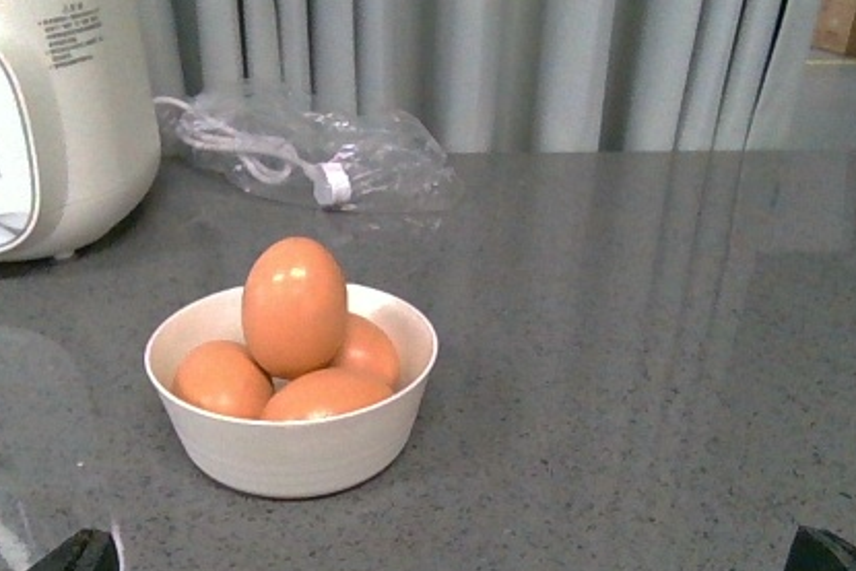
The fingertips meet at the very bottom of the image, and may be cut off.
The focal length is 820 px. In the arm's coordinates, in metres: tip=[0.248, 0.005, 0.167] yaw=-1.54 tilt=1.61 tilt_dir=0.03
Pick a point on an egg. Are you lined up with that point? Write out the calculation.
Egg: pixel (295, 301)
Going straight down, the gripper lands: below the picture
Offset right in the picture ≈ -0.038 m
Offset up in the picture ≈ 0.216 m
Picture right, in the arm's axes = (cos(yaw), sin(yaw)) = (cos(-1.54), sin(-1.54)) = (0.031, -1.000)
Picture up, in the arm's axes = (-sin(yaw), cos(yaw)) = (1.000, 0.031)
Move = offset right × picture right + offset up × picture up = -0.038 × (0.031, -1.000) + 0.216 × (1.000, 0.031) = (0.215, 0.045) m
Goal = tip + move = (0.248, 0.005) + (0.215, 0.045) = (0.463, 0.050) m
Distance to move = √(0.215² + 0.045²) = 0.220 m
Lined up (within 0.02 m)? 0.220 ≥ 0.02, so no
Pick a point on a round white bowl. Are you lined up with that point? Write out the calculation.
Round white bowl: pixel (295, 458)
Going straight down, the gripper lands: below the picture
Offset right in the picture ≈ -0.038 m
Offset up in the picture ≈ 0.172 m
Picture right, in the arm's axes = (cos(yaw), sin(yaw)) = (cos(-1.54), sin(-1.54)) = (0.031, -1.000)
Picture up, in the arm's axes = (-sin(yaw), cos(yaw)) = (1.000, 0.031)
Move = offset right × picture right + offset up × picture up = -0.038 × (0.031, -1.000) + 0.172 × (1.000, 0.031) = (0.171, 0.043) m
Goal = tip + move = (0.248, 0.005) + (0.171, 0.043) = (0.419, 0.048) m
Distance to move = √(0.171² + 0.043²) = 0.176 m
Lined up (within 0.02 m)? 0.176 ≥ 0.02, so no
